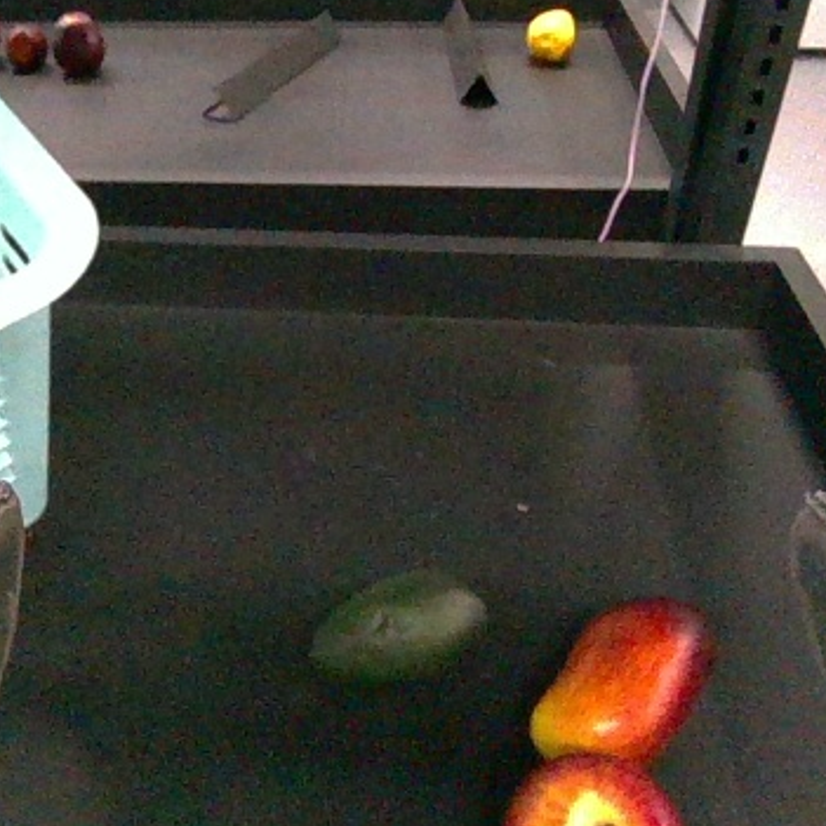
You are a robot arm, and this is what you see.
How far above or below the gripper's pointing line does the apple at (594, 817) sit in the in-hand camera? A rough figure will do. Tell me briefly.
Answer:
Around 32 cm down, I think.
Would a 24 cm advance of the TCP along its approach vector fall short of the apple at (594, 817)?
Answer:
nope
The apple at (594, 817) sits on which side of the fingers, left or right? Tell me briefly.
Answer:
Right.
